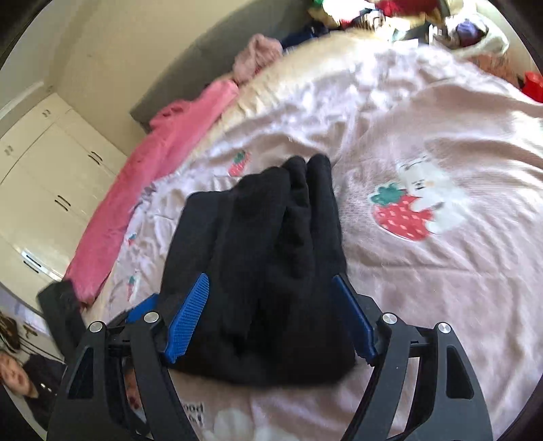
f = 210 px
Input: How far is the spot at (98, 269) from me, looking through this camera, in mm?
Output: 768mm
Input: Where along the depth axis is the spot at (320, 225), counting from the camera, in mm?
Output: 165mm
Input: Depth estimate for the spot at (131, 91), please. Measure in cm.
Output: 167.7cm
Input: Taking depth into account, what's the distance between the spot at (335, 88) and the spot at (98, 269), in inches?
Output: 47.1in
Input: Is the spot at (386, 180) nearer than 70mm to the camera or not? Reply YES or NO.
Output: NO
